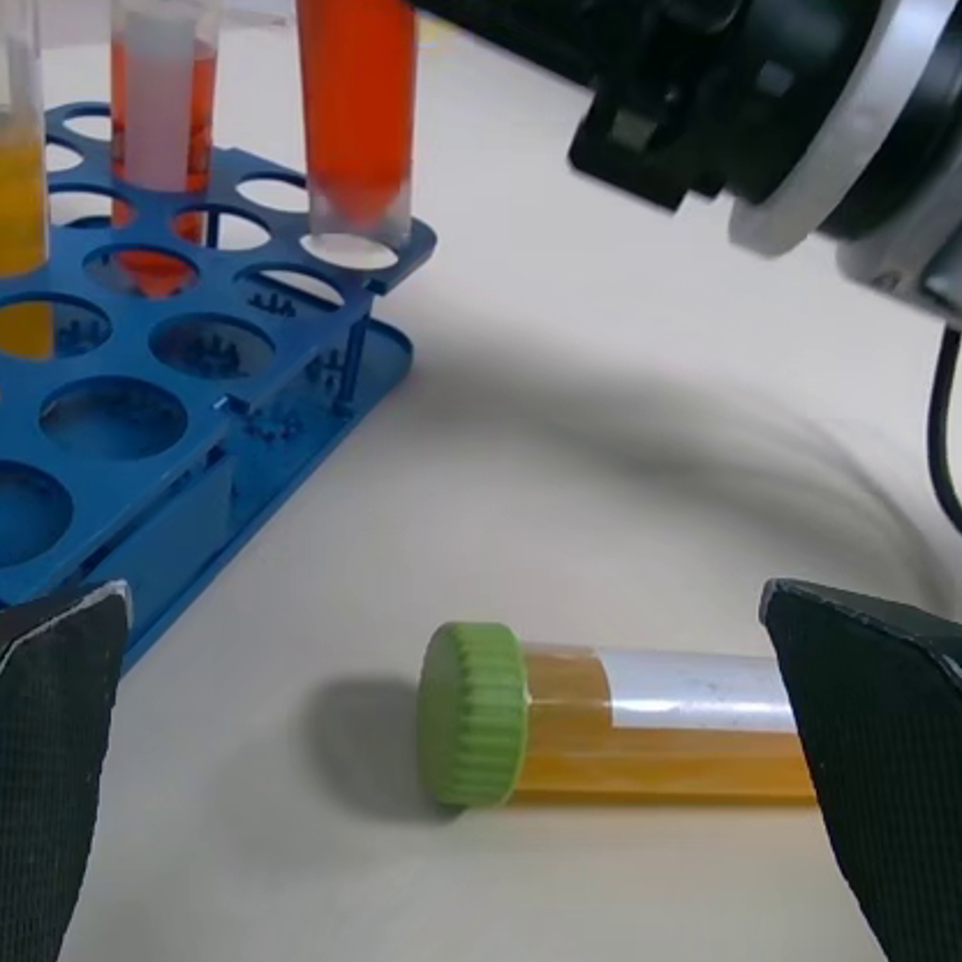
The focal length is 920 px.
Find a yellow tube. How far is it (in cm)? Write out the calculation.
Pixel: (641, 720)
Opposite edges: (616, 650), (616, 803)
Span in the image = 803 − 650 = 153 px
Actual span ≈ 3.1 cm
Distance = focal length × actual span / span in the image = 920 × 3.1 / 153 = 18.6 cm
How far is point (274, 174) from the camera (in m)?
0.287
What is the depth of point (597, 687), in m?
0.176
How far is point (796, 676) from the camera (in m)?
0.094
